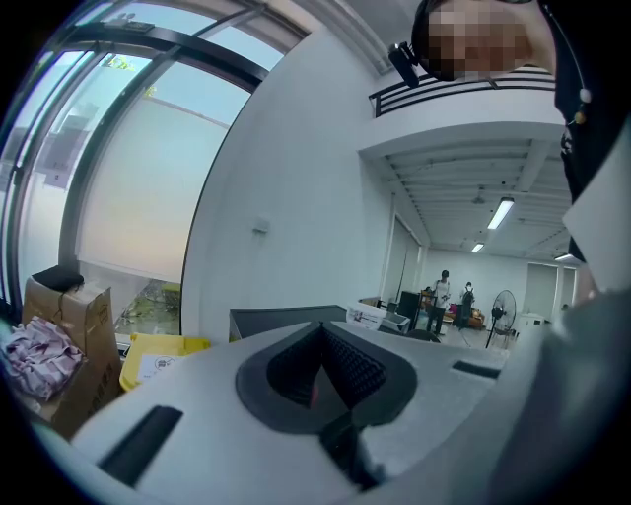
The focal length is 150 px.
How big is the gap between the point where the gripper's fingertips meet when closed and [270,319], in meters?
0.489

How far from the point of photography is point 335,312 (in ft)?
2.476

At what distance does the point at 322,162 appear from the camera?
111.9cm

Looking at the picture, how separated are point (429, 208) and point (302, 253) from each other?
2882 mm

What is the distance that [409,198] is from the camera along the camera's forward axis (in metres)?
2.384

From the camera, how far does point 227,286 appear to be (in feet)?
2.501

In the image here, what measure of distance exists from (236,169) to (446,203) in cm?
314.7

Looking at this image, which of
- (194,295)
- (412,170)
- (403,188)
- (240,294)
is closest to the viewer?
(194,295)

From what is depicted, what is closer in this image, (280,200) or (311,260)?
(280,200)

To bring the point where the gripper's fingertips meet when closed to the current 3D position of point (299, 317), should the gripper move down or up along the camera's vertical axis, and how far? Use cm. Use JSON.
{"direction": "down", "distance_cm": 23.0}

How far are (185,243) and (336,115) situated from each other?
168.9 centimetres

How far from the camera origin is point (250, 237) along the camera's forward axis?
83.3 cm

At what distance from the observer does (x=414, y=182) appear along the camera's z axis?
1.945m

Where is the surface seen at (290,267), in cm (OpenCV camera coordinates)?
(-18.6, 12.4, 103.5)

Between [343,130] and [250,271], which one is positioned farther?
[343,130]

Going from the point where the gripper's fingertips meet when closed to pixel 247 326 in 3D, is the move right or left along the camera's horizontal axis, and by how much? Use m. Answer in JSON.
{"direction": "left", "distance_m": 0.222}

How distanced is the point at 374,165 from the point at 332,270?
141.9 cm

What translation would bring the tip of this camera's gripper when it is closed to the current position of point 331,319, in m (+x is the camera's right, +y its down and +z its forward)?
(0.061, 0.261, 0.531)

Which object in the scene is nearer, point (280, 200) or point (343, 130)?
point (280, 200)

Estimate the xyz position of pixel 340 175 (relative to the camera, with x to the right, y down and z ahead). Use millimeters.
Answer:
(219, -692, 1271)

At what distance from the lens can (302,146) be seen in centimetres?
97.3

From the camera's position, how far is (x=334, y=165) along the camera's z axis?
47.54 inches

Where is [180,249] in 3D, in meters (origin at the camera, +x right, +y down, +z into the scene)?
(-0.899, -0.008, 0.785)

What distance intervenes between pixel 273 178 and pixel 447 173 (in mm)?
2171

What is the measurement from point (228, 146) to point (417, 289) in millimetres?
5269

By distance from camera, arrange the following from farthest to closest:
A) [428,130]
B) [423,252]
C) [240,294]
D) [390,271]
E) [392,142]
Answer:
[423,252], [390,271], [392,142], [428,130], [240,294]

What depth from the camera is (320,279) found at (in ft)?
4.085
